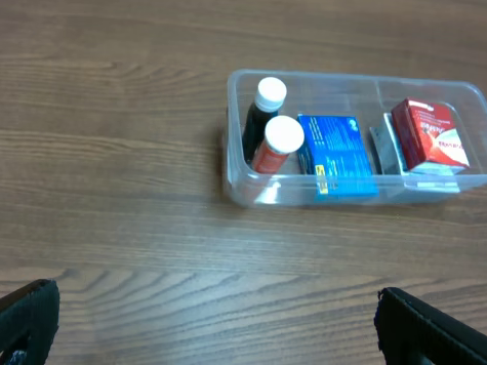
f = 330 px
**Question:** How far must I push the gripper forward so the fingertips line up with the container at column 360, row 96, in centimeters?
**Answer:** 34 cm more.

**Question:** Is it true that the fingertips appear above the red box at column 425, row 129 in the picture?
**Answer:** No.

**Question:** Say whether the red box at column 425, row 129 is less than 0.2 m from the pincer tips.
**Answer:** no

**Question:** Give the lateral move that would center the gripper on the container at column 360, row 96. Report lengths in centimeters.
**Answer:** 18 cm to the right.

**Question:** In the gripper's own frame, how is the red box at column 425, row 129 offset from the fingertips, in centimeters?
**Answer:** The hand-frame displacement from the fingertips to the red box at column 425, row 129 is 25 cm to the right, 4 cm down and 31 cm forward.

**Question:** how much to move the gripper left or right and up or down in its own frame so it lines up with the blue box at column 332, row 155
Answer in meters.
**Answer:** Shift 0.14 m to the right and 0.08 m down.

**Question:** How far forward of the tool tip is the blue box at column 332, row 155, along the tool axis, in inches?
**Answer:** That'd be 12 in.

